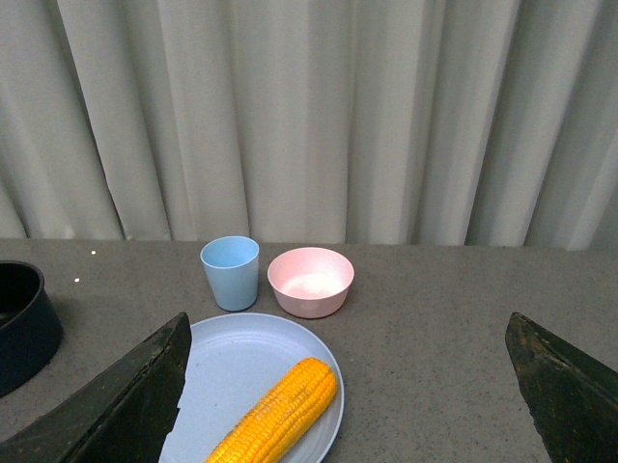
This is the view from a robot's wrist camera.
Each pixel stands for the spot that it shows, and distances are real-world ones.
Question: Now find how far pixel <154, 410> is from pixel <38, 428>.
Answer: In the real scene, pixel <38, 428> and pixel <154, 410> are separated by 0.9 inches, point to point.

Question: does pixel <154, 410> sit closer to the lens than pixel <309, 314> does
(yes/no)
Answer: yes

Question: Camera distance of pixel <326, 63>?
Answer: Measured from the camera, pixel <326, 63> is 21.0 inches away.

